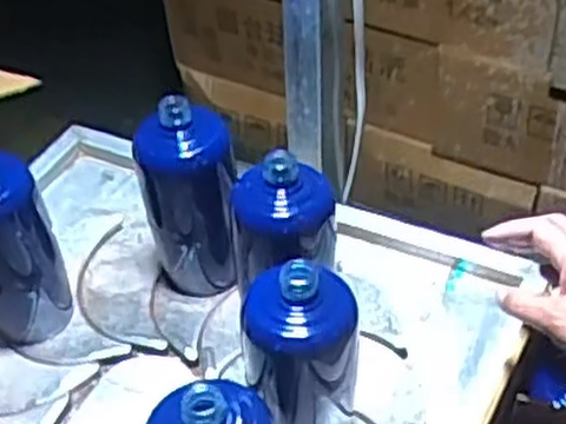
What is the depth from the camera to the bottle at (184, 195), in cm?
80.1
